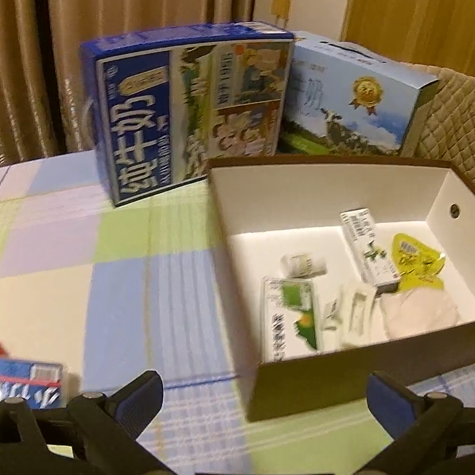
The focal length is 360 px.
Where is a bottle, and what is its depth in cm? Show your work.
Pixel: (299, 266)
Opposite edges: (282, 267), (326, 263)
Size in pixels = √((326 − 282)² + (267 − 263)²) = 44 px
Physical size ≈ 5.3 cm
Distance from the camera = focal length × physical size / size in pixels = 360 × 5.3 / 44 = 43.4 cm
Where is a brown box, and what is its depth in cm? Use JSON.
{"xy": [270, 206], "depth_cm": 43.6}
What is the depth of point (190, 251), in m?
0.437
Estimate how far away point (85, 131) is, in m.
1.284
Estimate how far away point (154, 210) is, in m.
0.477
